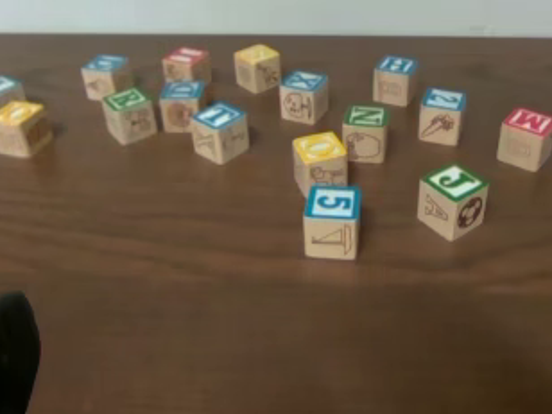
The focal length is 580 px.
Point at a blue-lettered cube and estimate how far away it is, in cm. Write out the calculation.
Location: (221, 133)
Opposite edges: (215, 103), (225, 161)
Span in the image = √((225 - 215)² + (161 - 103)²) = 59 px
True span ≈ 4.3 cm
Depth = focal length × true span / span in the image = 580 × 4.3 / 59 = 42.3 cm
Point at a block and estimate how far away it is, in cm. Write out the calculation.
Location: (332, 214)
Opposite edges: (328, 258), (333, 187)
Span in the image = √((333 - 328)² + (258 - 187)²) = 71 px
True span ≈ 4.1 cm
Depth = focal length × true span / span in the image = 580 × 4.1 / 71 = 33.5 cm
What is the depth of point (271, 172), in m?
0.413
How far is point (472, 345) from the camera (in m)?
0.288
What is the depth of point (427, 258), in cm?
33.8
